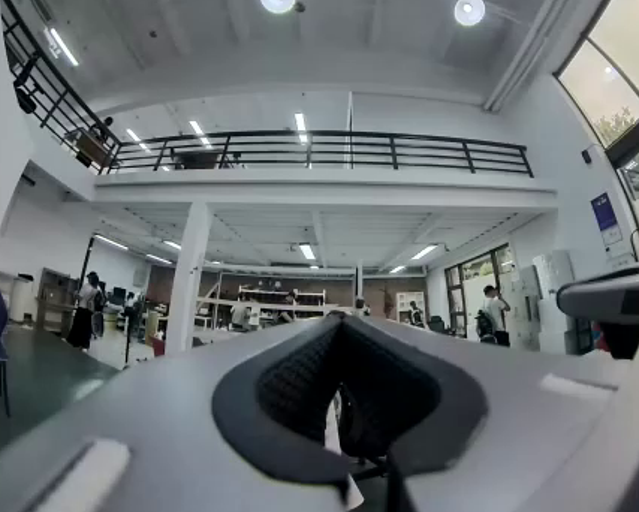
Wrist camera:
Going straight from the surface at (154, 132) to the surface at (331, 240) covers 6.84 m.
The Euclidean distance from the surface at (294, 187) to the surface at (189, 111) measures 5.72 m.
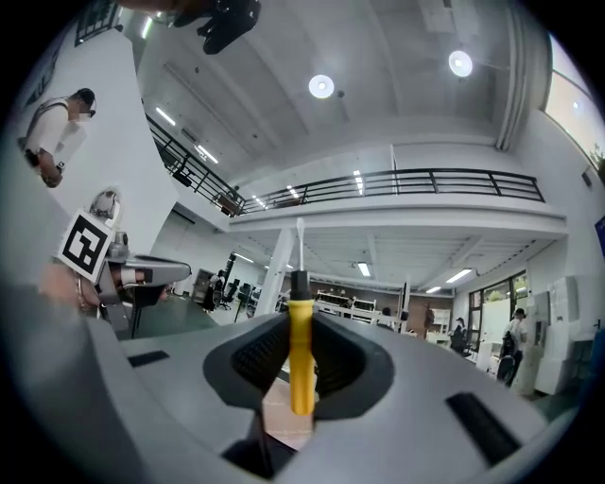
Going straight from the surface at (268, 246) to the surface at (334, 154) covers 3.68 m.
The Euclidean distance from the surface at (272, 180) to the surface at (284, 180) measures 0.66 m.
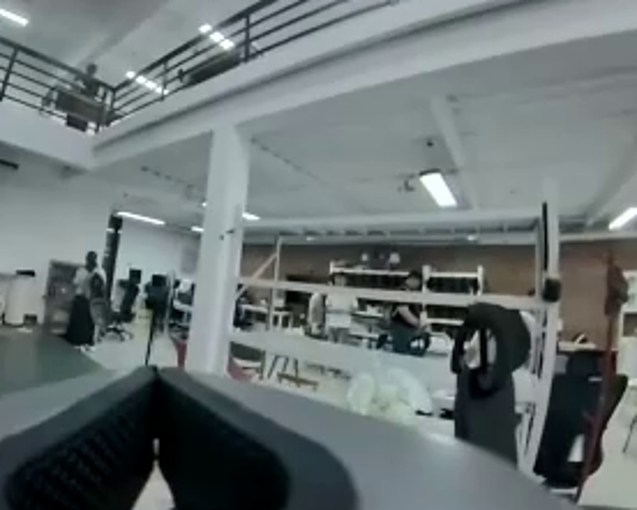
Going straight from the surface at (33, 356) to the surface at (338, 195) covers 4.64 m.
The Euclidean distance from the surface at (248, 151) to the surface at (42, 268) measures 4.04 m.
